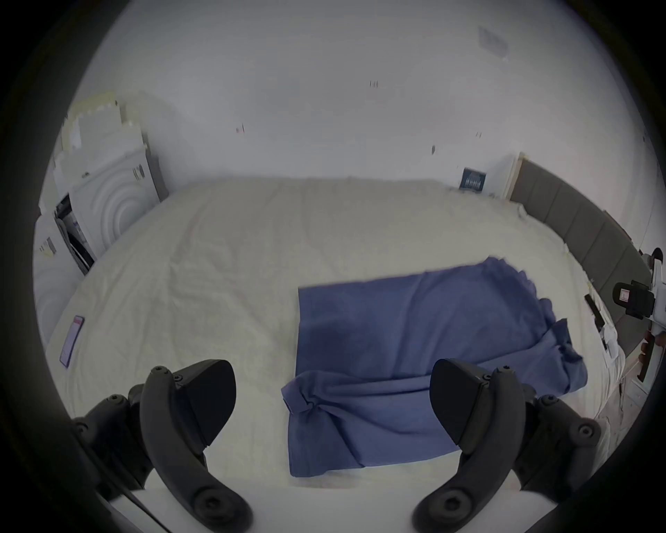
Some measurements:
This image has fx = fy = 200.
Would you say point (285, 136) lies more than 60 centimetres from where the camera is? Yes.
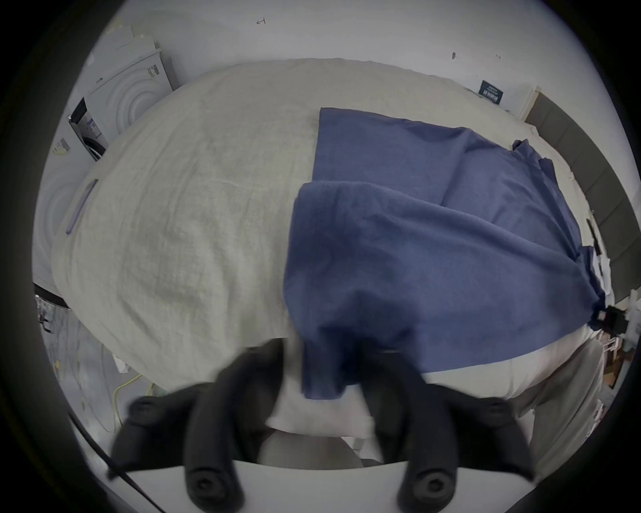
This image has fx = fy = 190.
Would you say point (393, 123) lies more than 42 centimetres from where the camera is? No.
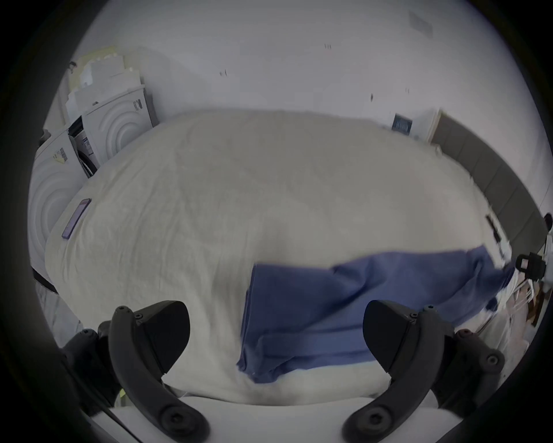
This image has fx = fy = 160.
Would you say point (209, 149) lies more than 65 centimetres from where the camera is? No.
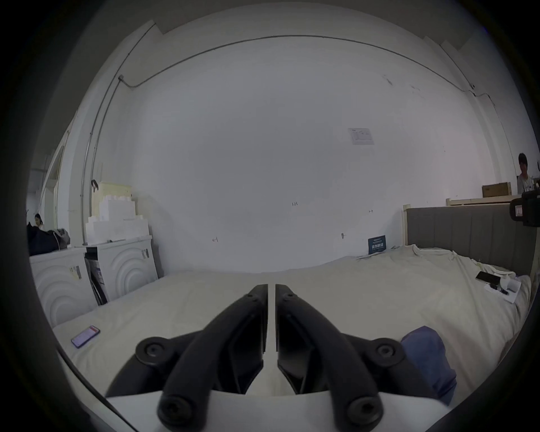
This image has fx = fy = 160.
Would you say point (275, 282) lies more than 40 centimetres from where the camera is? Yes.
